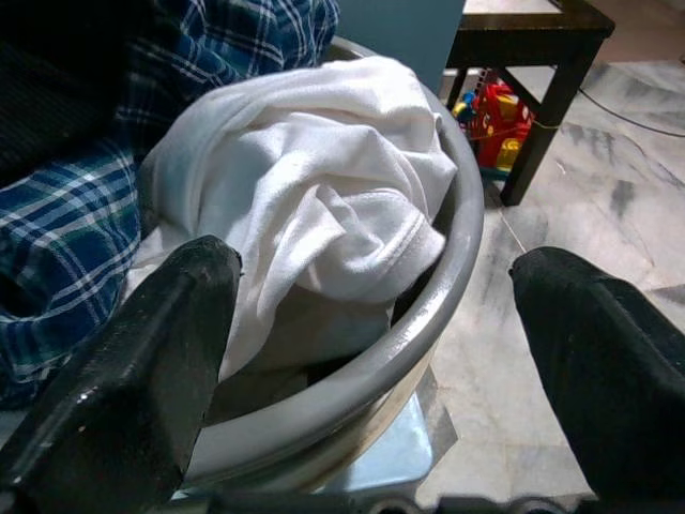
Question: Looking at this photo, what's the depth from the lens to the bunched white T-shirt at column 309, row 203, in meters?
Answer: About 0.138 m.

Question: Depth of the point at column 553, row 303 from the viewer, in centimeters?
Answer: About 8.6 cm.

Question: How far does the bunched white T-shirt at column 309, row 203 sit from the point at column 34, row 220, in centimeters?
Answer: About 7.5 cm.

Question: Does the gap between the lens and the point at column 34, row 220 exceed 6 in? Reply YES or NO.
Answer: NO.

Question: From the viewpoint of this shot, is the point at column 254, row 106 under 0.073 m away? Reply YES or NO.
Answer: NO.

